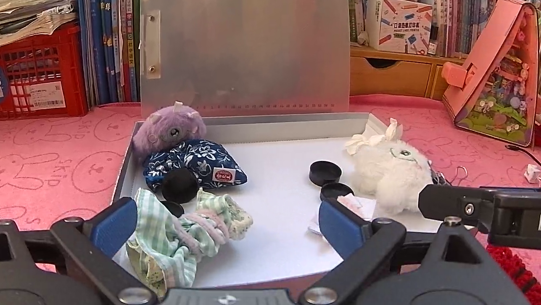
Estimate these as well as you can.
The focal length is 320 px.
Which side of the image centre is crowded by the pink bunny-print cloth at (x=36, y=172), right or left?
left
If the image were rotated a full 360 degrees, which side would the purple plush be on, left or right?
left
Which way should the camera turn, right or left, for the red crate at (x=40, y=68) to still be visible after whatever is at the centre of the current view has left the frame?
left
